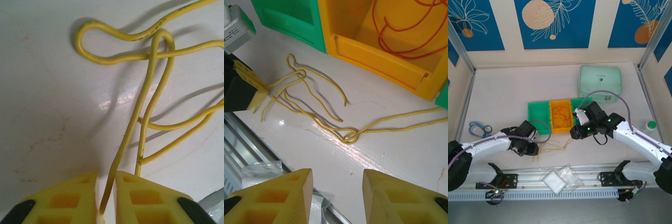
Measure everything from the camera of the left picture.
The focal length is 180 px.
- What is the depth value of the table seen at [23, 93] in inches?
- 2.7 inches.
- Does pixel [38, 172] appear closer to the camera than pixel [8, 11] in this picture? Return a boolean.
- False
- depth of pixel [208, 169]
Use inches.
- 5.4 inches.
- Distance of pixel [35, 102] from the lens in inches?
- 2.8 inches.
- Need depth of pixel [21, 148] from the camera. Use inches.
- 3.0 inches.
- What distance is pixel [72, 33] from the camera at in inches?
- 2.7 inches.
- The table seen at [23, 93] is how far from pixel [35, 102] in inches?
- 0.2 inches.
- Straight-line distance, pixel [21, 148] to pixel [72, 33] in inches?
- 2.0 inches.
